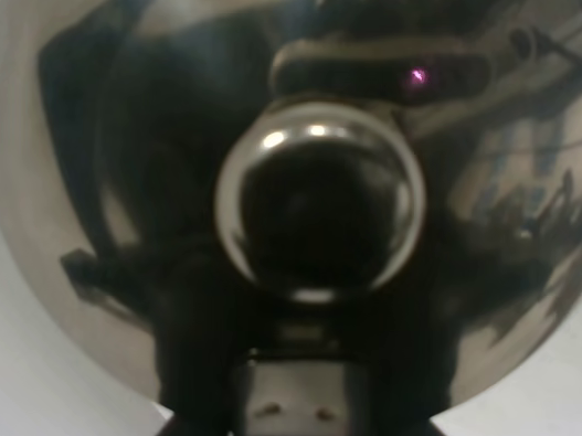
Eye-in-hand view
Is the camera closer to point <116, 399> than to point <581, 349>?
no
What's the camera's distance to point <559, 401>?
roughly 26.6 cm
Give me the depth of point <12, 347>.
roughly 41.5 cm
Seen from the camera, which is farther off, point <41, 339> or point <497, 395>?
point <41, 339>
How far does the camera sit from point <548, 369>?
roughly 25.7 cm
